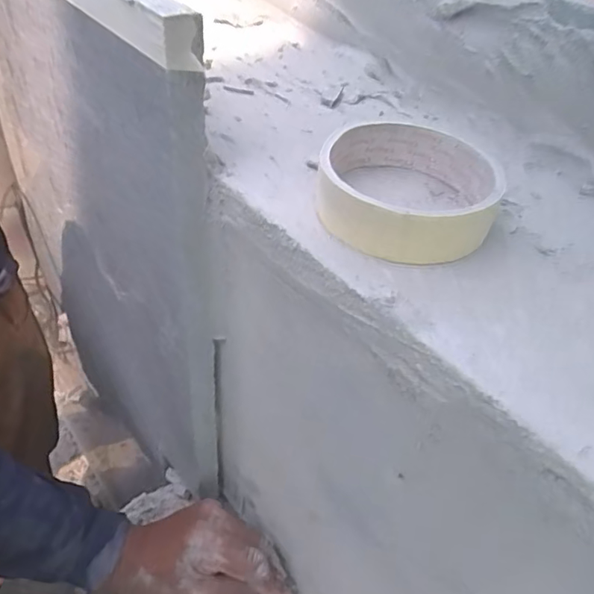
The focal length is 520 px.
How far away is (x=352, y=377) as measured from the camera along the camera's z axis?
0.766ft

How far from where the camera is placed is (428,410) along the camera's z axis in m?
0.198

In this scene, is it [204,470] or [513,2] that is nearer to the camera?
[513,2]

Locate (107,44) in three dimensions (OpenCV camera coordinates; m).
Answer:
(-0.090, -0.121, 0.247)

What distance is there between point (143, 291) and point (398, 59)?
9.11 inches

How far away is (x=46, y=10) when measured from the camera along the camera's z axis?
295 millimetres

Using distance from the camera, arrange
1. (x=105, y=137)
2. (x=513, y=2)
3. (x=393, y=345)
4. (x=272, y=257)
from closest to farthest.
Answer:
(x=393, y=345) → (x=272, y=257) → (x=513, y=2) → (x=105, y=137)

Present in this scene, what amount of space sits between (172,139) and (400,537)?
22.0cm

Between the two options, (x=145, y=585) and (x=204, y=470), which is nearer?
(x=145, y=585)

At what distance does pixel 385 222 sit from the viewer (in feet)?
0.678

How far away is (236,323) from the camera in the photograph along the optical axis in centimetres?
31.1

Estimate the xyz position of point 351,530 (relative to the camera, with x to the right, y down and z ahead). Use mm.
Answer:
(31, 134, 297)

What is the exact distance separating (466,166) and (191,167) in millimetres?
133

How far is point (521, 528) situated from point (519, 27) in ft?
0.810

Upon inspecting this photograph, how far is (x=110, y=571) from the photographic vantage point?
15.21 inches

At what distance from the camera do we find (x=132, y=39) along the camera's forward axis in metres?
0.226

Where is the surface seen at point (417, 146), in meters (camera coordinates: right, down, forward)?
(0.061, -0.076, 0.263)

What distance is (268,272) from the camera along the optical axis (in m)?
0.255

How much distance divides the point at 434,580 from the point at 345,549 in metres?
0.079

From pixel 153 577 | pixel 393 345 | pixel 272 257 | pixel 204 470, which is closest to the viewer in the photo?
pixel 393 345

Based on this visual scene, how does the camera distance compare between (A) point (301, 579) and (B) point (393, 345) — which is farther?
(A) point (301, 579)

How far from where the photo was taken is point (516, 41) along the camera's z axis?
0.281 meters

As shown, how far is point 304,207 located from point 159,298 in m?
0.140
